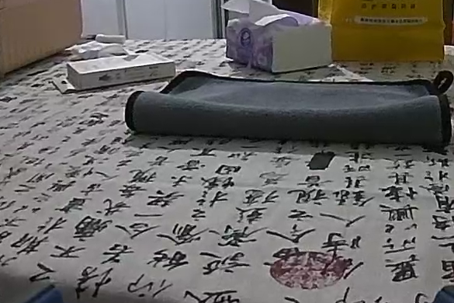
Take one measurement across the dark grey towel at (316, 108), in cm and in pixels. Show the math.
Actual size ≈ 28.9 cm
Endpoints: (126, 108), (448, 109)
Apparent size = √((448 - 126)² + (109 - 108)²) = 322 px
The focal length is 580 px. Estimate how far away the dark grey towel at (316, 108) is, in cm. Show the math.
Depth = focal length · actual size / apparent size = 580 · 28.9 / 322 = 52.1 cm
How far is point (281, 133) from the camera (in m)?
0.502
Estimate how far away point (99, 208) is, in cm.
38.5
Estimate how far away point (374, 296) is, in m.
0.277
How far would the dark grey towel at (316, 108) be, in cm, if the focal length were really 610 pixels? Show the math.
Depth = focal length · actual size / apparent size = 610 · 28.9 / 322 = 54.7 cm
